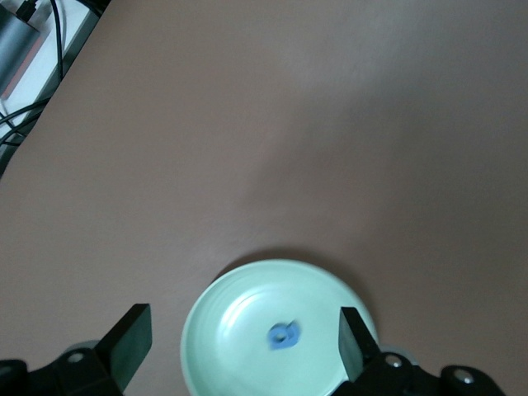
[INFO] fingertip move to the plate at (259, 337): Right 0.1 in / down 4.0 in / forward 6.9 in.
